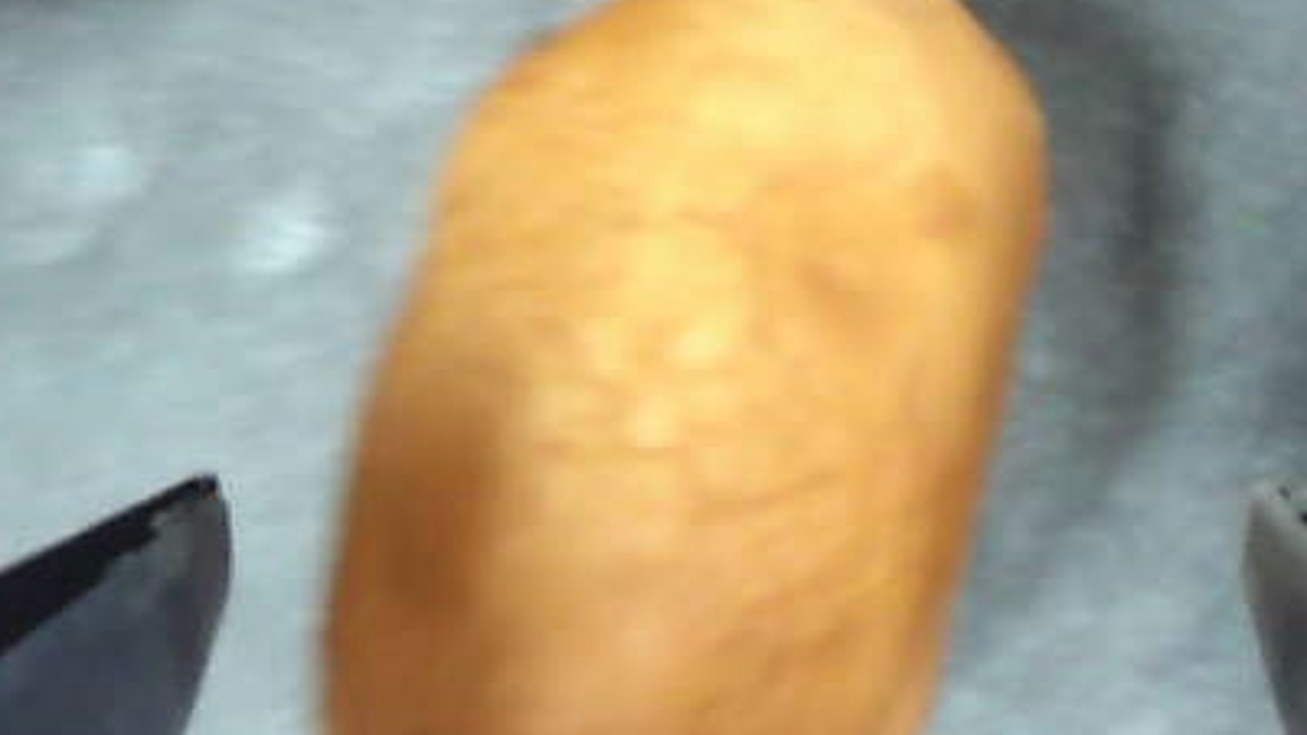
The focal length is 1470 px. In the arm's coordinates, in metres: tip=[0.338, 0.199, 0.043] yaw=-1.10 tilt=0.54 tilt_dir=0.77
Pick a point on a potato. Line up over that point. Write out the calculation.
Potato: at (694, 416)
Where the gripper would land: (766, 517)
Error right in the image ≈ -0.001 m
Error up in the image ≈ 0.009 m
Image right, in the arm's axes = (cos(yaw), sin(yaw)) = (cos(-1.10), sin(-1.10)) = (0.454, -0.891)
Image up, in the arm's axes = (-sin(yaw), cos(yaw)) = (0.891, 0.454)
Move = error right × image right + error up × image up = -0.001 × (0.454, -0.891) + 0.009 × (0.891, 0.454) = (0.008, 0.005) m
Goal = tip + move = (0.338, 0.199) + (0.008, 0.005) = (0.346, 0.204) m
Length of the move = √(0.008² + 0.005²) = 0.009 m
Lined up before moving (within 0.02 m)? 0.009 < 0.02, so yes
